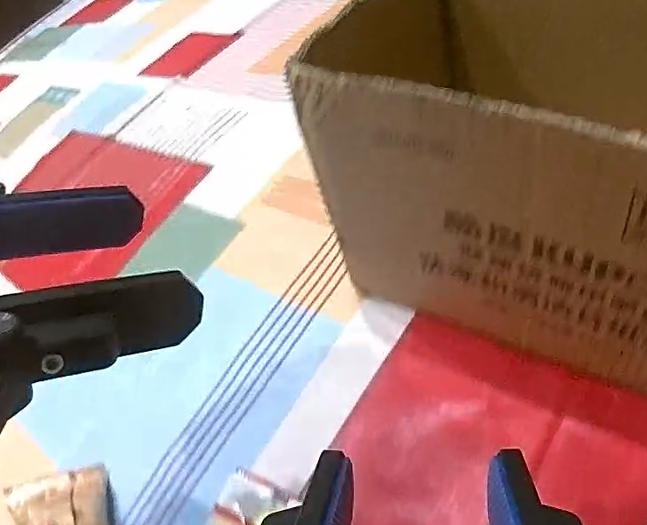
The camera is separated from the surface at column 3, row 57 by ninety-four centimetres.
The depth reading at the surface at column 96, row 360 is eleven centimetres.
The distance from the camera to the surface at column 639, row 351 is twenty-one centimetres.
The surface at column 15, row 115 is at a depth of sixty-eight centimetres.
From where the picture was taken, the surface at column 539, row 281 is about twenty-one centimetres away.
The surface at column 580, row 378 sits twenty-five centimetres from the camera.
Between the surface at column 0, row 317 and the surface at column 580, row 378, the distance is twenty-five centimetres.
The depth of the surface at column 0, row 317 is ten centimetres.
